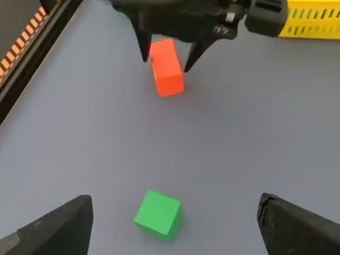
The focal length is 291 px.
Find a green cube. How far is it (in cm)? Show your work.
Pixel: (158, 213)
Edge pixels: (151, 232), (168, 196)
Size in the image = √((168 − 151)² + (232 − 196)²) = 40 px
Actual size ≈ 3.2 cm
Depth = focal length × actual size / size in the image = 291 × 3.2 / 40 = 23.3 cm
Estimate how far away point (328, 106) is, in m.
0.29
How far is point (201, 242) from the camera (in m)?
0.25
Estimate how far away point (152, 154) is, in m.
0.30
